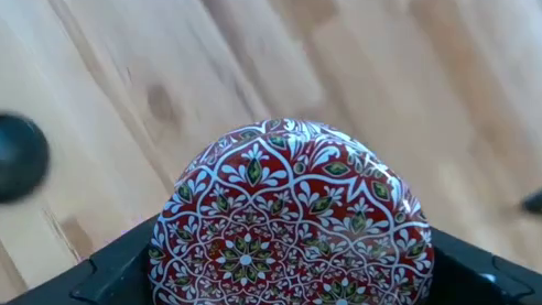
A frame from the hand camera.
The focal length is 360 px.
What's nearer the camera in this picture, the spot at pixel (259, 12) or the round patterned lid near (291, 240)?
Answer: the round patterned lid near (291, 240)
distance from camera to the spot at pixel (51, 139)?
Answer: approx. 0.26 meters
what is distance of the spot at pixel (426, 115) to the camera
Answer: approx. 0.28 meters
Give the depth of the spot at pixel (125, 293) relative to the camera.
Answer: approx. 0.07 meters
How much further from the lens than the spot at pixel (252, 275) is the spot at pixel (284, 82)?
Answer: approx. 0.20 meters
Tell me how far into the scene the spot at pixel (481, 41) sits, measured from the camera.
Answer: approx. 0.29 meters
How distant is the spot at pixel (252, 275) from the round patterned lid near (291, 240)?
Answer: approx. 0.01 meters
